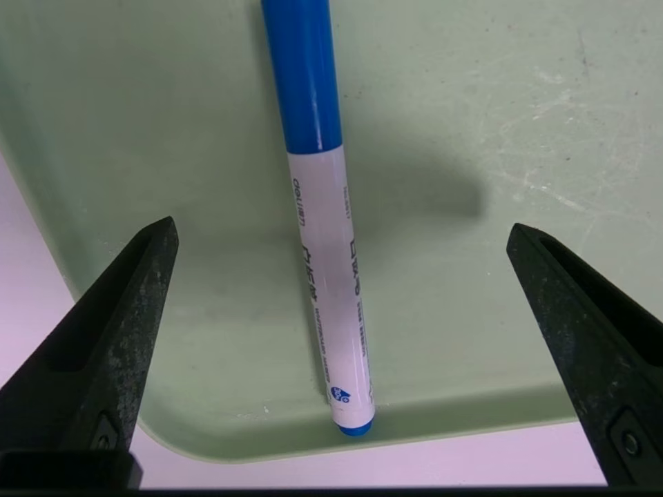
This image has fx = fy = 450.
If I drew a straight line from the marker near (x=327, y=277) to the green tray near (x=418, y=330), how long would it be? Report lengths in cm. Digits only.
4.8

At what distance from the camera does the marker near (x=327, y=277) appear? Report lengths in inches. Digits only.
5.2

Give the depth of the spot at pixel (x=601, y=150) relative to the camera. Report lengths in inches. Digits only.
5.3

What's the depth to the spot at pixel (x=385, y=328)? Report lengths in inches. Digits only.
6.3

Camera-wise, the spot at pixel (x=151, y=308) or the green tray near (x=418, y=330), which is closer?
spot at pixel (x=151, y=308)

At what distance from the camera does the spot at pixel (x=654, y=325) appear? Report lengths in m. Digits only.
0.086

